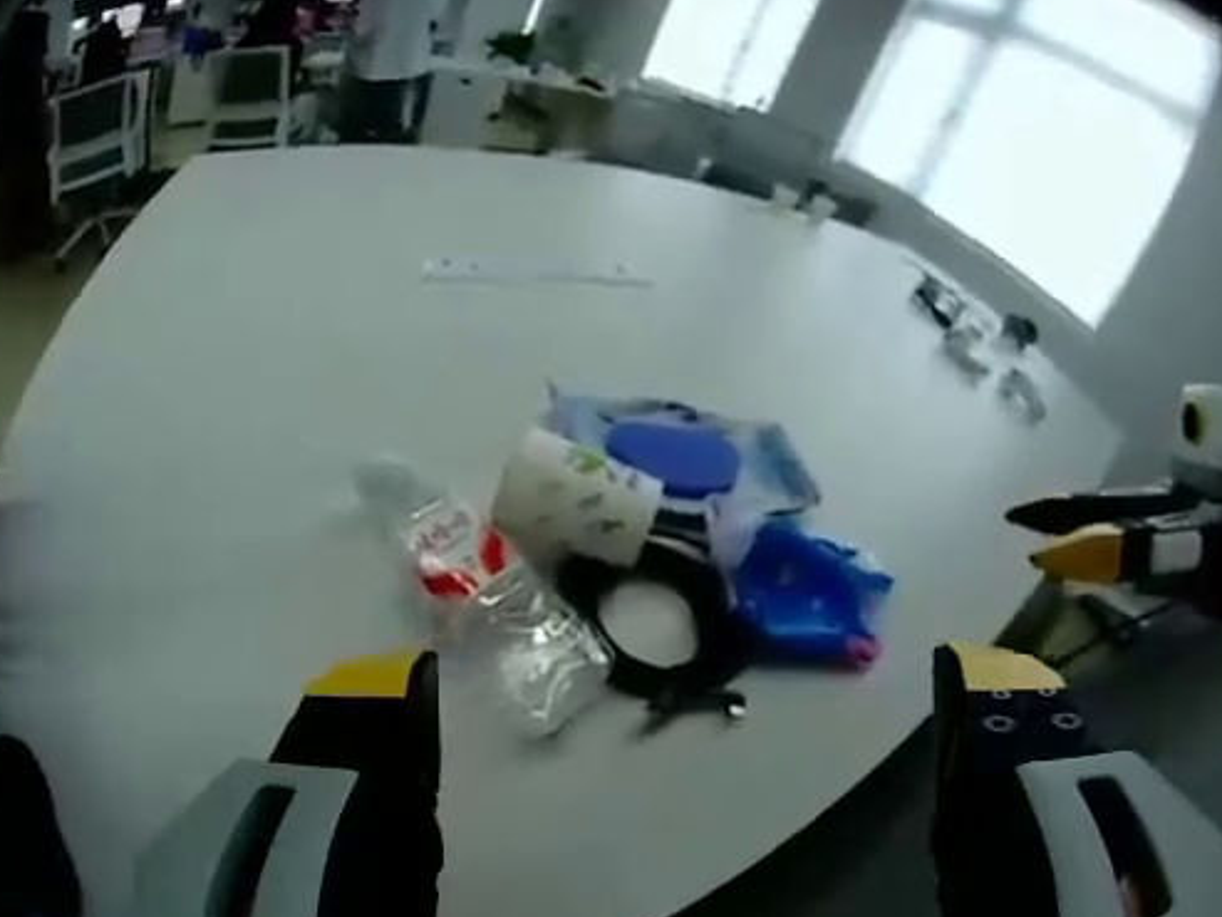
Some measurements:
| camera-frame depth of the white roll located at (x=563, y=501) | 26.1 centimeters. |
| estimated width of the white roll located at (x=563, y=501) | 7.9 centimeters. |
